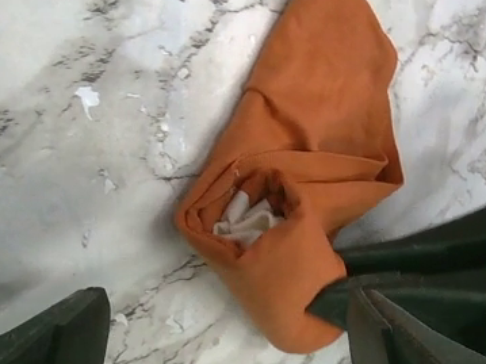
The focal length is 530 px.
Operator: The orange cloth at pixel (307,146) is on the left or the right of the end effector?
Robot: Right, that's it.
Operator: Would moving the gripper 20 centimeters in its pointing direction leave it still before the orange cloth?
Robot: no
